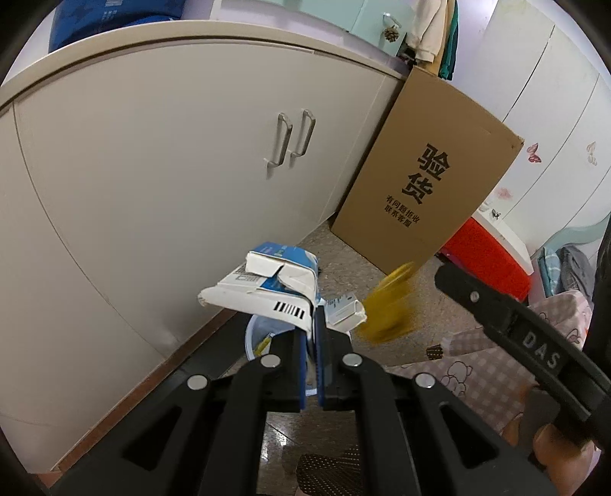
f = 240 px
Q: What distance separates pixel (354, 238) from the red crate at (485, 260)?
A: 78 cm
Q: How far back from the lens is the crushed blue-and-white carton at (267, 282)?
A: 13 cm
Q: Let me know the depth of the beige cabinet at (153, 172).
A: 21 cm
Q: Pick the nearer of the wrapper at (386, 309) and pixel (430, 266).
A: the wrapper at (386, 309)
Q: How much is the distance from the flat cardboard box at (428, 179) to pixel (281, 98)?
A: 63 cm
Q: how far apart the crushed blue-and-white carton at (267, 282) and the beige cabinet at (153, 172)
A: 20 cm
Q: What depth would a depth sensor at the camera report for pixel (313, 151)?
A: 50 cm
